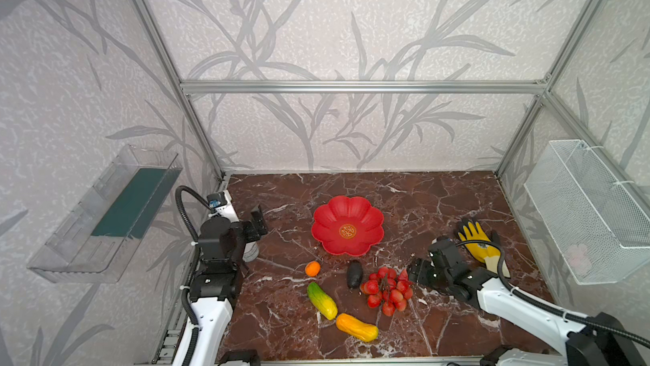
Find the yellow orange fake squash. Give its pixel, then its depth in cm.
(367, 331), 80.0 cm
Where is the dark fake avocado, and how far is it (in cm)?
(355, 269), 92.6 cm
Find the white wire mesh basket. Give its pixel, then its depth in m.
(602, 227), 0.642 m
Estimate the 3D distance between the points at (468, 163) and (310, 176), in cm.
67.4
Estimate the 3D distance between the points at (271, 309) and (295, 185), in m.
0.50
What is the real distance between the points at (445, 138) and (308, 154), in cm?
55.0
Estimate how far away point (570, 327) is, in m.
0.46
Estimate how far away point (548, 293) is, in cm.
92.2
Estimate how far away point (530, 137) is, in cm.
109.1
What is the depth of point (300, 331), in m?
0.84
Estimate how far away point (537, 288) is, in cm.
92.8
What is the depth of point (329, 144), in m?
1.18
